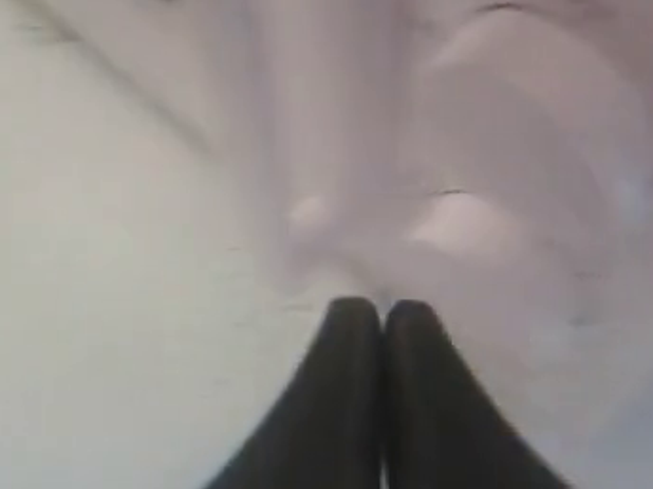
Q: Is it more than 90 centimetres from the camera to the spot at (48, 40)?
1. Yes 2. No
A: 2
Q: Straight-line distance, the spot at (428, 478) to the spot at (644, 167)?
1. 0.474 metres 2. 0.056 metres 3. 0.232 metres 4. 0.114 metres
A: 4
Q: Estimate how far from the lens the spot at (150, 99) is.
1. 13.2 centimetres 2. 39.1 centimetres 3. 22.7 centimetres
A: 2
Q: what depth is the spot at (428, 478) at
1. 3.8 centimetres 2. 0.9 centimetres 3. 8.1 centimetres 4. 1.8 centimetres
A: 3
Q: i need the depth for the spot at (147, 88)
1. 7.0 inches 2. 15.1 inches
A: 2
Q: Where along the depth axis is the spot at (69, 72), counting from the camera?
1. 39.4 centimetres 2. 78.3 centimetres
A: 1
